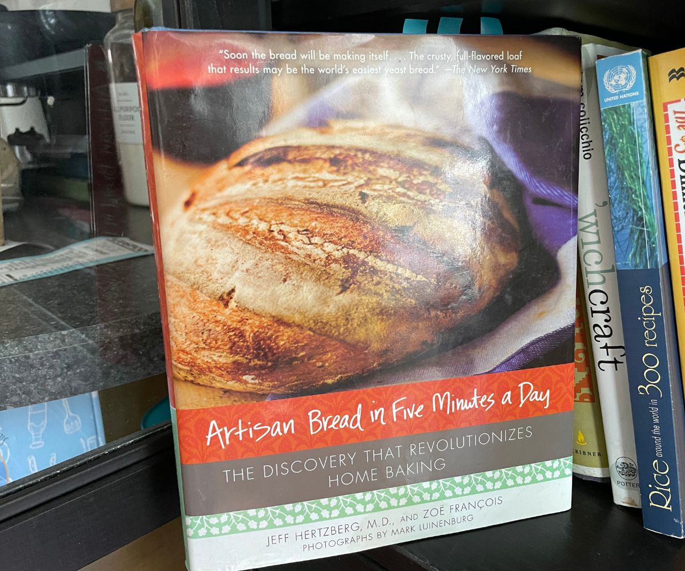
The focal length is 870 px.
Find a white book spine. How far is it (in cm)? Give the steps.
Position in the image: (602, 290)
Edges: (585, 47), (623, 503)
Span in the image = √((623 − 585)² + (503 − 47)²) = 458 px
True span ≈ 23.0 cm
Distance from the camera = focal length × true span / span in the image = 870 × 23.0 / 458 = 43.7 cm
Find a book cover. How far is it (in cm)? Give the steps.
Position in the image: (364, 285)
Edges: (364, 34), (364, 548)
Span in the image = 548 − 34 = 514 px
True span ≈ 24.1 cm
Distance from the camera = focal length × true span / span in the image = 870 × 24.1 / 514 = 40.8 cm
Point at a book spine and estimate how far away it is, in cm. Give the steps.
Position in the image: (157, 262)
Edges: (137, 32), (186, 567)
Span in the image = √((186 − 137)² + (567 − 32)²) = 537 px
True span ≈ 23.5 cm
Distance from the camera = focal length × true span / span in the image = 870 × 23.5 / 537 = 38.1 cm
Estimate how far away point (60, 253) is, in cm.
47.1
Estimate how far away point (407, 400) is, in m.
0.423
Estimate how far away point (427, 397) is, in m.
0.425
